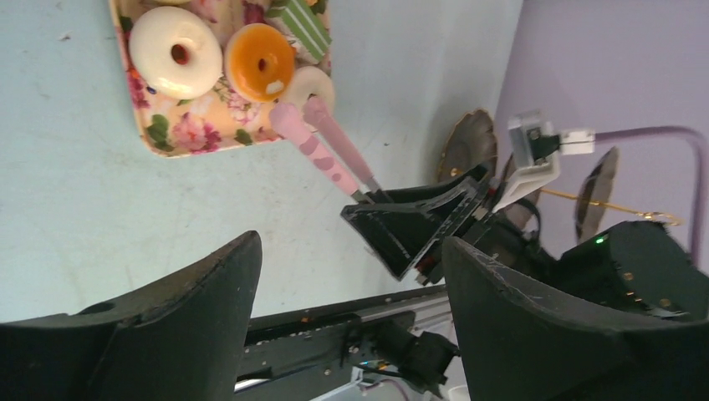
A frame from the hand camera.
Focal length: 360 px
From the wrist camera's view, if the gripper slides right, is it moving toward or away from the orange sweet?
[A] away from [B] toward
[A]
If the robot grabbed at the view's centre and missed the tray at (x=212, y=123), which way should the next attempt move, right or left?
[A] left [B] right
[A]
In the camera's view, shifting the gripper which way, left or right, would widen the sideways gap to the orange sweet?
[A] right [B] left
[A]
